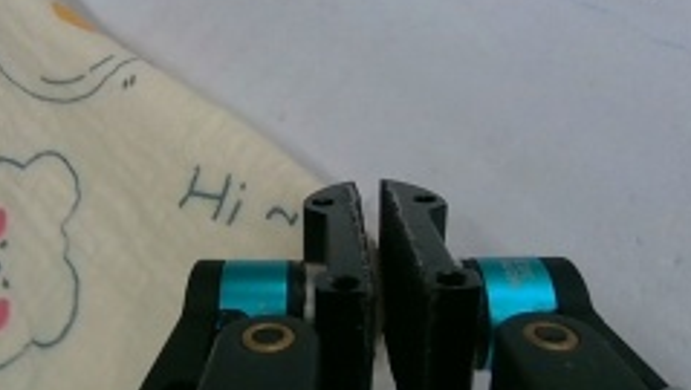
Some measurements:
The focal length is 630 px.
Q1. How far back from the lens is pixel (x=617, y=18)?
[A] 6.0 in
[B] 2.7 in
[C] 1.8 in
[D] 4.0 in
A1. A

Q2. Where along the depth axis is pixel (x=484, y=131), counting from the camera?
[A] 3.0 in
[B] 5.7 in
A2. B

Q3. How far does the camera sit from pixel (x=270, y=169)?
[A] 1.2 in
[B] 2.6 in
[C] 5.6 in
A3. C

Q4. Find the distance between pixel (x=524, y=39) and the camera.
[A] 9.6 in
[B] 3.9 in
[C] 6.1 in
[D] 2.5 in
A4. C

